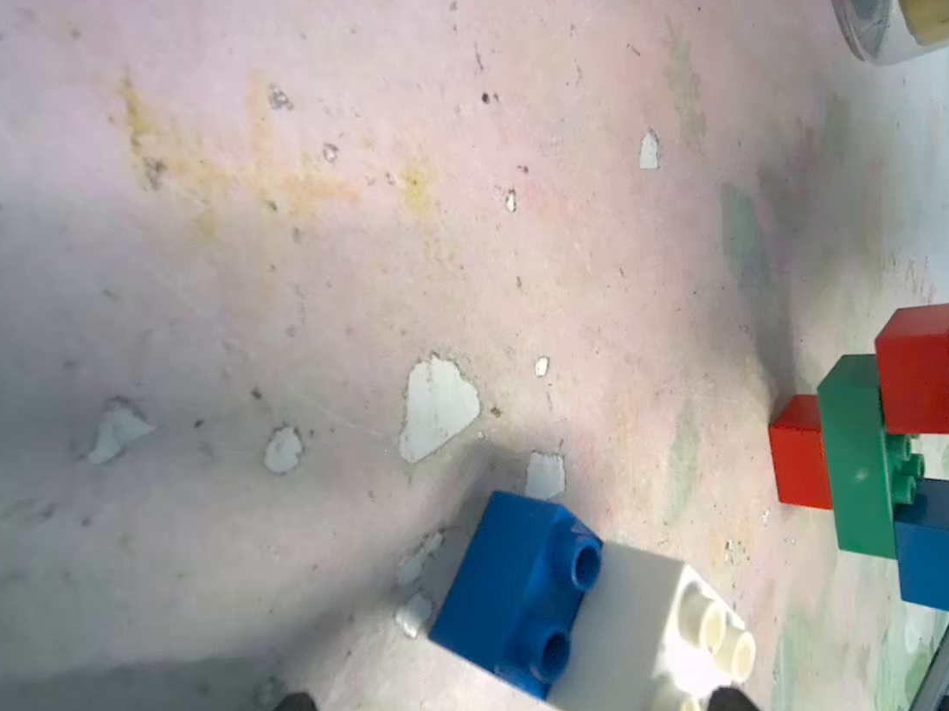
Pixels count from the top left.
(1) Is the white brick at column 644, row 623 on the left or right of the gripper as seen in the photo? Tell me briefly.
Solution: Right, as far as I can tell.
(2) From the tips of the fingers, how far forward along the approach axis is the white brick at column 644, row 623? Tell me briefly.
Solution: Approx. 13 mm.
(3) In gripper-forward terms, how far away is the blue brick at column 509, row 584 from the tips? Tell me briefly.
Solution: 18 mm along the approach axis.
(4) Across and up/down, how far is the blue brick at column 509, row 584 from where the TCP is pointing? Reply in plain English.
Solution: 0 mm to the left and 5 mm up, then it's aligned.
